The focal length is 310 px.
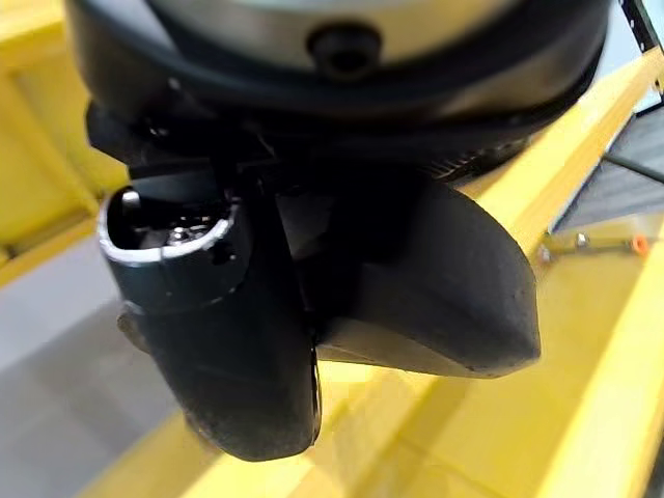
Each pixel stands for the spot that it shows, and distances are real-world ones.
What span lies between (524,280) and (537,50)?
0.229 ft

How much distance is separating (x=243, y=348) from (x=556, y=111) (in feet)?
0.24

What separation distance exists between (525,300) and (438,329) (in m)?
0.04

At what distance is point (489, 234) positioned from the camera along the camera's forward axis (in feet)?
0.30

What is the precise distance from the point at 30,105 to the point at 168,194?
288 millimetres

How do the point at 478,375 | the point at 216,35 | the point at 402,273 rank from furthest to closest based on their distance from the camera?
the point at 478,375, the point at 402,273, the point at 216,35

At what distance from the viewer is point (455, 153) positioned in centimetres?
5.7

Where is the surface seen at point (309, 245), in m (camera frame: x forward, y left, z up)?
(0.072, 0.005, 0.003)

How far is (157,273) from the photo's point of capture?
0.168 ft

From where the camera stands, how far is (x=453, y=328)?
77mm

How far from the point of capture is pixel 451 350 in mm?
82

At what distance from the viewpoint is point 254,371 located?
0.06 metres

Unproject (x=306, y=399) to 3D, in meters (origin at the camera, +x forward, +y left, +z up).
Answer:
(0.077, 0.006, -0.034)

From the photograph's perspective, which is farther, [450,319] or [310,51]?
[450,319]

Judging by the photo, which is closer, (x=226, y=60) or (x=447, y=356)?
(x=226, y=60)

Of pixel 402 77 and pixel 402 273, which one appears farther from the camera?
pixel 402 273

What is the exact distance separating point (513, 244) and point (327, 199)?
64 millimetres

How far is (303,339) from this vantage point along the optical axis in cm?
7.2

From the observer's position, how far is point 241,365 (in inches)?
2.46

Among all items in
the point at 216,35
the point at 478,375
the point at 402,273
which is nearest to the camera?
the point at 216,35

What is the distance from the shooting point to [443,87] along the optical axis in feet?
0.15

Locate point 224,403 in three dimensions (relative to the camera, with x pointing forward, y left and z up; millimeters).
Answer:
(67, 22, -30)
